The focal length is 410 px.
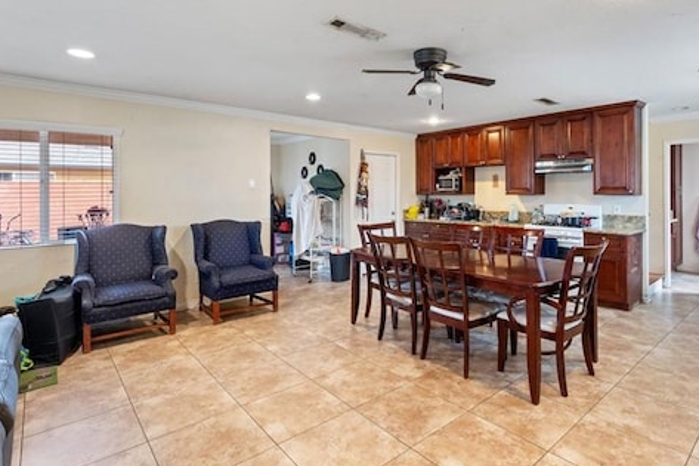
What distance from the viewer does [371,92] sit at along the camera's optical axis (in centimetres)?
415

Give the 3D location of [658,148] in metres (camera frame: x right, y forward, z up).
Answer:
(4.21, 5.09, 1.15)

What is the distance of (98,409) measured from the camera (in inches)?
108

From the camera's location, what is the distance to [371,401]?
105 inches

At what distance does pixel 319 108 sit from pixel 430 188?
9.03 ft

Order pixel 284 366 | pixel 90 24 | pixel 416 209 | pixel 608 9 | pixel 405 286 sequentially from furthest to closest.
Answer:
pixel 416 209, pixel 405 286, pixel 284 366, pixel 90 24, pixel 608 9

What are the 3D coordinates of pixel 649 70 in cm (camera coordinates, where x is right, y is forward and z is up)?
(258, 317, 139)

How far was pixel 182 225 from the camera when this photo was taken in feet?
15.9

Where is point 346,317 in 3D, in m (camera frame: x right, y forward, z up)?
(-0.01, 4.44, -0.89)

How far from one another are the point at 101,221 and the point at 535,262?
4252 millimetres

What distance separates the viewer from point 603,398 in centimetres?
253

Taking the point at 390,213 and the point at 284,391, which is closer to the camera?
the point at 284,391

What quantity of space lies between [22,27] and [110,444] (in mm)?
2580

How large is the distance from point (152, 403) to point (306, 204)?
143 inches

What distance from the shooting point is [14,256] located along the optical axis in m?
4.01

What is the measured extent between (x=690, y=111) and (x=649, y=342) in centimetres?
325

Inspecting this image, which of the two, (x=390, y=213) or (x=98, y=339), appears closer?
(x=98, y=339)

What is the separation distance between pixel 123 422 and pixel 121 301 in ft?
4.55

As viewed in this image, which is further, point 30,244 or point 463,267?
point 30,244

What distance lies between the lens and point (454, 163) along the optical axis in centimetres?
646

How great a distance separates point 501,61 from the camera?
121 inches

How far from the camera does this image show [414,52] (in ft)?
9.56

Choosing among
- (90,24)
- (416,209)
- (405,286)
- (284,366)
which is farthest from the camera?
(416,209)
